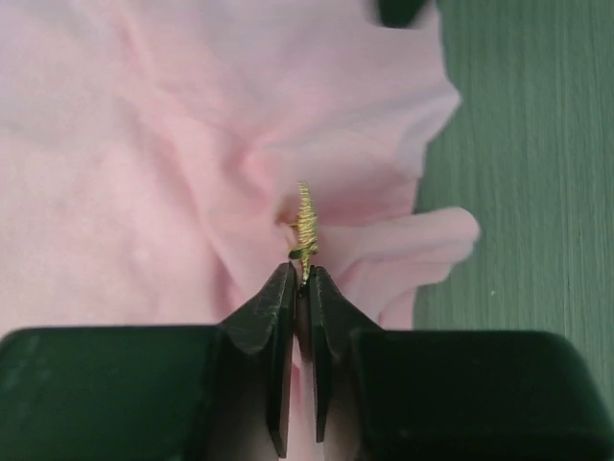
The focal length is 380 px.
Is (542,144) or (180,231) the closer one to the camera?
(180,231)

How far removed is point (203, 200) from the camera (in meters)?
0.188

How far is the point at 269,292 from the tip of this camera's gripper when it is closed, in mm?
39

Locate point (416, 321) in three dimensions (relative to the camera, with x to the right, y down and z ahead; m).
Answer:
(0.063, 0.053, 0.217)

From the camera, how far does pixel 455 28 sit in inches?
8.74

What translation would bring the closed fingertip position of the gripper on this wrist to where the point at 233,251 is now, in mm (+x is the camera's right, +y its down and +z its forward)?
(-34, -8, 34)

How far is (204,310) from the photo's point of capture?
0.189m

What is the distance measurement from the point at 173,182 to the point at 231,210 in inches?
1.28

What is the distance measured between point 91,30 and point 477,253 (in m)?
0.239

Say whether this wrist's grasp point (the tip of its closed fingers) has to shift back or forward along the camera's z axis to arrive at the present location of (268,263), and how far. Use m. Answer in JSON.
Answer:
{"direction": "forward", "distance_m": 0.035}

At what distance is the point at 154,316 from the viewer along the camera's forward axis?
185mm

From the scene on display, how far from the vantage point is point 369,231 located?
190 mm

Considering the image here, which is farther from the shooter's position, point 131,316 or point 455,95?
point 455,95

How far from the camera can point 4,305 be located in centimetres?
17.2

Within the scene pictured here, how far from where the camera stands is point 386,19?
9.8 centimetres

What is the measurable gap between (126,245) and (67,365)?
0.539 ft

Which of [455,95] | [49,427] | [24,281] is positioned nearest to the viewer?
[49,427]

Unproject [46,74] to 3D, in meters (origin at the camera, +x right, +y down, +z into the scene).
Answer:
(-0.124, -0.074, 0.176)

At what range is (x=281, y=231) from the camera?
185 millimetres

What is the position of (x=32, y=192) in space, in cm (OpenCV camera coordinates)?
(-13.0, -1.8, 17.4)

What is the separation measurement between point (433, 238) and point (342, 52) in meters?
0.113

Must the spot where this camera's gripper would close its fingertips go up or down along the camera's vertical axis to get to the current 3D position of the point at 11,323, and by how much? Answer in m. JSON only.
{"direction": "down", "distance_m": 0.025}

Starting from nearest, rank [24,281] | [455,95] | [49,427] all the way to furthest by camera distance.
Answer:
[49,427] → [24,281] → [455,95]

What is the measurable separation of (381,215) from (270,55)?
0.105 metres

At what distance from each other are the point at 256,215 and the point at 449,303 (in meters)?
0.125

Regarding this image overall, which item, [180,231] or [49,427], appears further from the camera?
[180,231]

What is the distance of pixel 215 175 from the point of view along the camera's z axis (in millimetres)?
190
